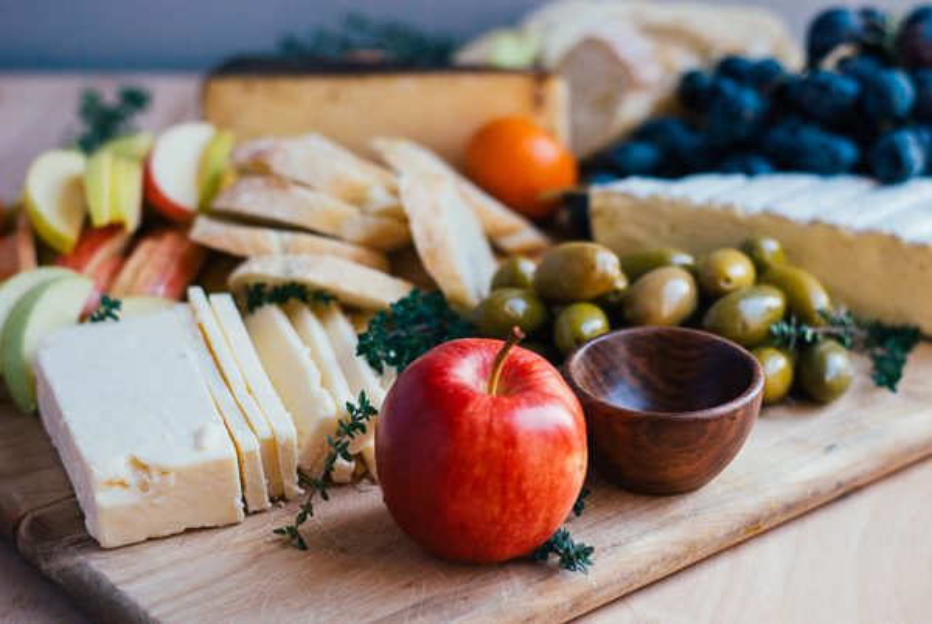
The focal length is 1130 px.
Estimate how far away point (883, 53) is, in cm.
62.9
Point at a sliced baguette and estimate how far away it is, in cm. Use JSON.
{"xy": [277, 242], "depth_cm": 51.4}
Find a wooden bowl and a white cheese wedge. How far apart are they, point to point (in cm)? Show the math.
Wooden bowl: at (665, 405), depth ≈ 41.2 cm
White cheese wedge: at (139, 429), depth ≈ 37.9 cm
Difference in the image plane ≈ 18.2 cm
Depth difference = 41.2 - 37.9 = 3.3 cm
Distance = sqrt(difference in the image plane^2 + depth difference^2) = sqrt(18.2^2 + 3.3^2) = 18.5 cm
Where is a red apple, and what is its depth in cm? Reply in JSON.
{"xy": [480, 450], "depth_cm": 33.4}
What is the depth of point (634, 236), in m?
0.586
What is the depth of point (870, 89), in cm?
58.4
